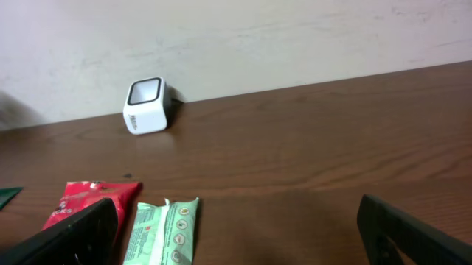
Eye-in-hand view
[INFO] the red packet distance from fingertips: 0.332m
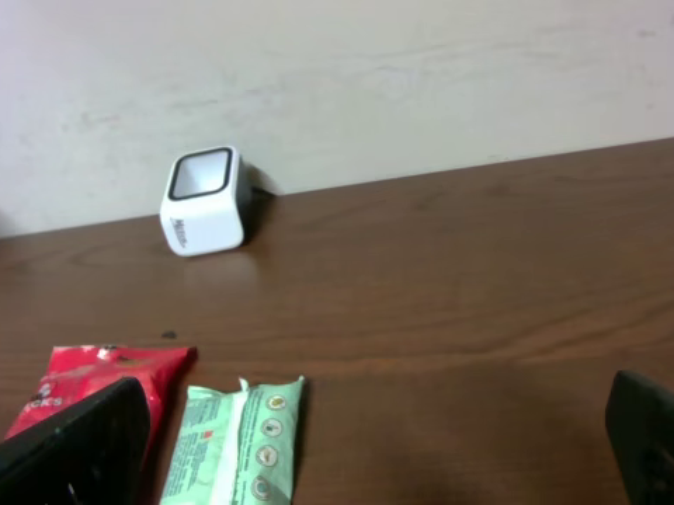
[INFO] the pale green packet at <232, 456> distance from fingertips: 0.193m
